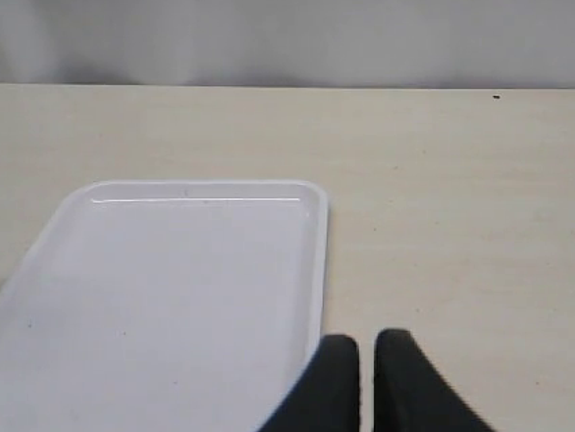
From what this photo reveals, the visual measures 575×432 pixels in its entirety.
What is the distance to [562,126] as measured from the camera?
1.937 ft

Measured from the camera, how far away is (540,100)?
638 millimetres

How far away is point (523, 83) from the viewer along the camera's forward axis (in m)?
0.678

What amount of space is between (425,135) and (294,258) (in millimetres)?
208

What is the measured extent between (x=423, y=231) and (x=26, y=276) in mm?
269

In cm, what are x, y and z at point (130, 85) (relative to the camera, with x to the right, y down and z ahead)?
(-17.0, -14.2, 74.5)

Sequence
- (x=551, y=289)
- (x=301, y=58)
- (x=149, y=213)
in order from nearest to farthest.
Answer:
(x=551, y=289) < (x=149, y=213) < (x=301, y=58)

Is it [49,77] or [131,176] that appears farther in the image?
[49,77]

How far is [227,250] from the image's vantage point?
0.465m

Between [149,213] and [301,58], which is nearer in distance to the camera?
[149,213]

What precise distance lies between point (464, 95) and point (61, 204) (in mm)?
392

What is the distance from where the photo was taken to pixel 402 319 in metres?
0.396

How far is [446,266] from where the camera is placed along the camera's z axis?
1.428ft

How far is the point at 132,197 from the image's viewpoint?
0.529 meters

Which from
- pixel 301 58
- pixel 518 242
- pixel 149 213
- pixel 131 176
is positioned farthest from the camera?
pixel 301 58

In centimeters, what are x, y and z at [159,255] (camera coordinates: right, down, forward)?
(-8.7, 2.7, 46.6)

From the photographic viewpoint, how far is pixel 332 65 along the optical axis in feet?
2.289

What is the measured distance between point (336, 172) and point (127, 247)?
178 mm

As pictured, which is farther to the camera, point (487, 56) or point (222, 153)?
point (487, 56)

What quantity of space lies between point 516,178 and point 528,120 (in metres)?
0.110

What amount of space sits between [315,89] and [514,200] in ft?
0.893

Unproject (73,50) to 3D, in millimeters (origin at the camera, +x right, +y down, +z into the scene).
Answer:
(-227, -176, 739)

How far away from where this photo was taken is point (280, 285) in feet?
1.412
